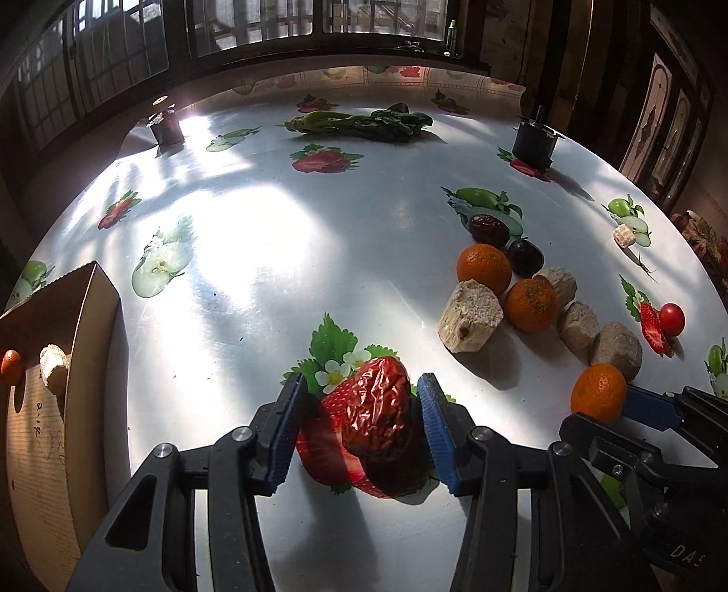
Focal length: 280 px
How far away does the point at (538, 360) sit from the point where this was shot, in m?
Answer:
0.13 metres
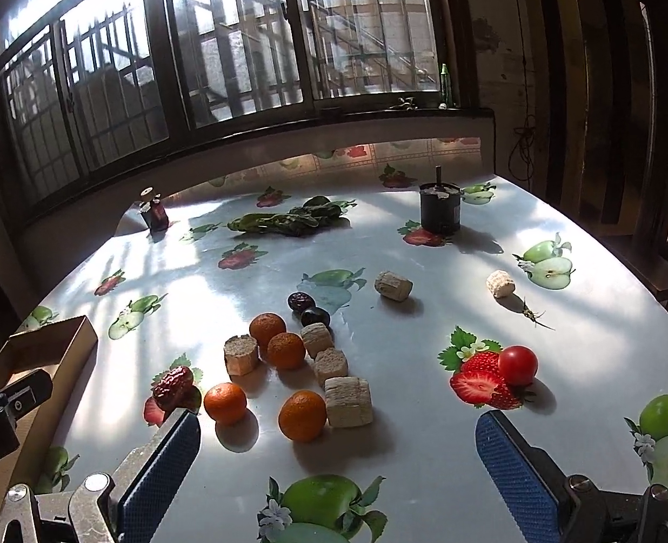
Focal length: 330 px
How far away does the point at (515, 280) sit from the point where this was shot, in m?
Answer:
0.33 metres
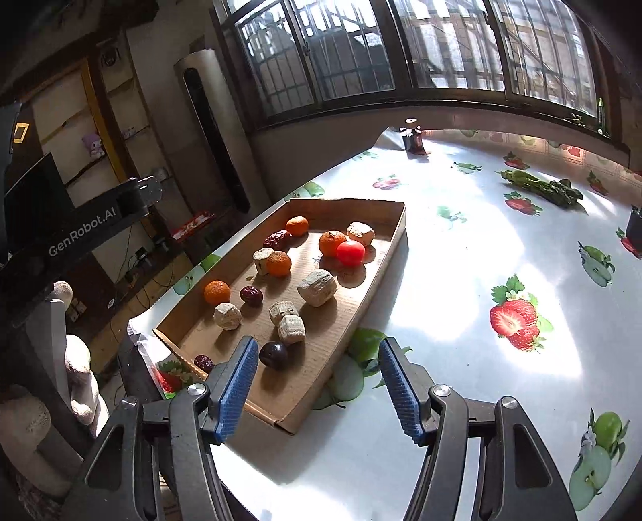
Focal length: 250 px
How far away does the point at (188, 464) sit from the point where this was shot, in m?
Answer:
0.04 metres
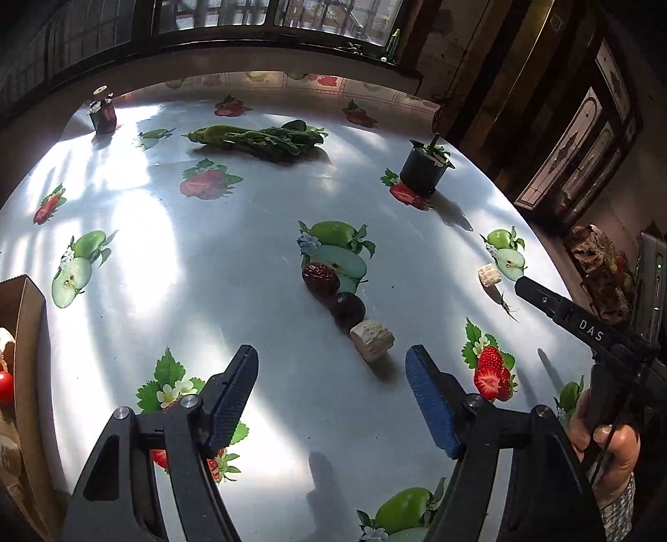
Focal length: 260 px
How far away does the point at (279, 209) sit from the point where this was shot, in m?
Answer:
0.25 metres
